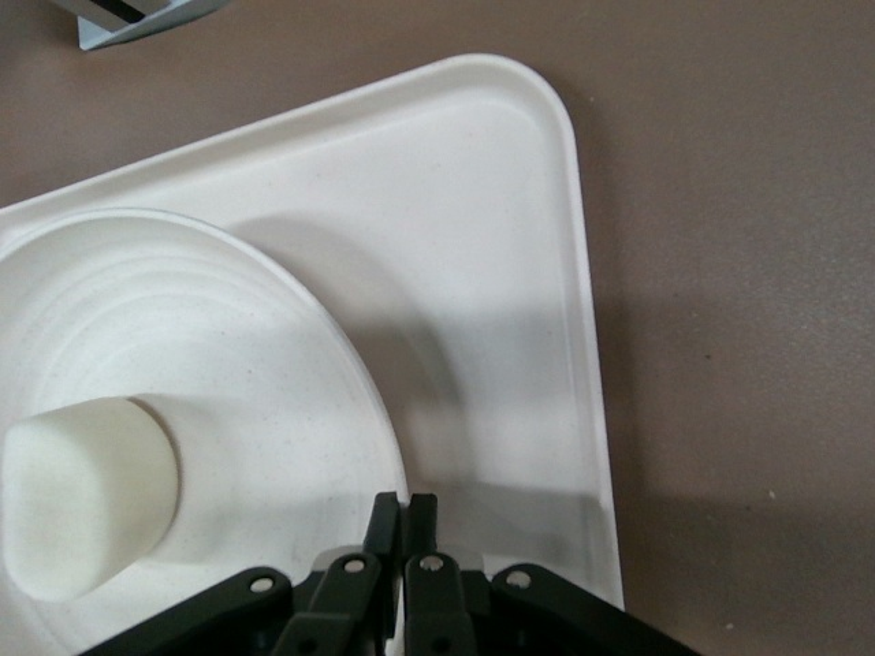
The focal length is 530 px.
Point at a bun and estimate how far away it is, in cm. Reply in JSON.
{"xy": [90, 499], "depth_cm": 15.7}
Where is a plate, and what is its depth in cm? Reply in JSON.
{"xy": [274, 397], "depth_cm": 17.1}
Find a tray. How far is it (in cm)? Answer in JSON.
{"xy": [479, 274], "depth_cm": 16.3}
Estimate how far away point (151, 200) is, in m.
0.219
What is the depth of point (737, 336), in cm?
13.8
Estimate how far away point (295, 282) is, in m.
0.142
